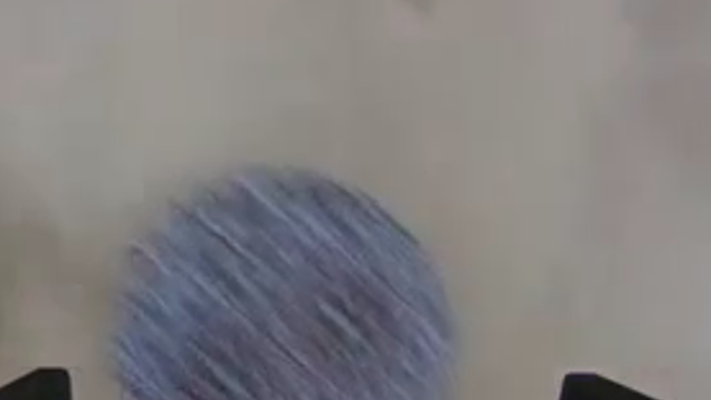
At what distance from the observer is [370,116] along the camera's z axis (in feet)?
0.660

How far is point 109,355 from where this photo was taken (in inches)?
7.35

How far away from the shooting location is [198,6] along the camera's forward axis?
0.641 feet

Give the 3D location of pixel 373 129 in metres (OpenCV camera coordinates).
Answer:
(0.003, -0.016, 0.201)

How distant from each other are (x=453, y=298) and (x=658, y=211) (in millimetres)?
54

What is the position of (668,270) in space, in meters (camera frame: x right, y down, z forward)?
(0.074, 0.017, 0.212)

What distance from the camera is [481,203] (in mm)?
205

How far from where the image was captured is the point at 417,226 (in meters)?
0.202

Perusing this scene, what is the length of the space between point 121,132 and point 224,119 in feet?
0.079

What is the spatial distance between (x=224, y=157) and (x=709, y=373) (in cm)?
12.8

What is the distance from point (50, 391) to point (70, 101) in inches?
4.37

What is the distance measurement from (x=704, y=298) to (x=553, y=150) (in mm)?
52

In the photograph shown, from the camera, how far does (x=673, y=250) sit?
213 mm

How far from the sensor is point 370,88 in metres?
0.201

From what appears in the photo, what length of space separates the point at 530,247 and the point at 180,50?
95 millimetres

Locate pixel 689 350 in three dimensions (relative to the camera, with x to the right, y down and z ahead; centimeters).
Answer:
(8.0, 3.7, 21.2)

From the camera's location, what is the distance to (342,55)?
0.201 m

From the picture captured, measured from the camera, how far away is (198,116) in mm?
194

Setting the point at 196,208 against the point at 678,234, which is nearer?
the point at 196,208
